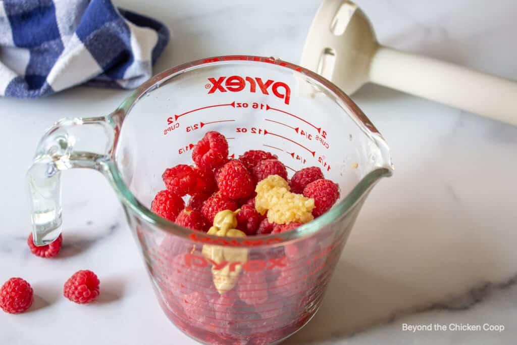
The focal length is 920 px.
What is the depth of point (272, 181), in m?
0.473
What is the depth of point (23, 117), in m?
0.588
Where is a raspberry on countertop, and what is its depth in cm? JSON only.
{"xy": [82, 287], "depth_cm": 48.9}
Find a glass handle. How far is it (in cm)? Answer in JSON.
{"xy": [60, 158], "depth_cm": 42.4}
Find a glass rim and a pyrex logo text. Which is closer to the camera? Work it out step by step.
Glass rim: at (252, 239), depth: about 40.1 cm
Pyrex logo text: at (253, 85), depth: about 49.4 cm
Comparison: 40.1 < 49.4
Answer: glass rim
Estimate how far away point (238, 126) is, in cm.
51.9
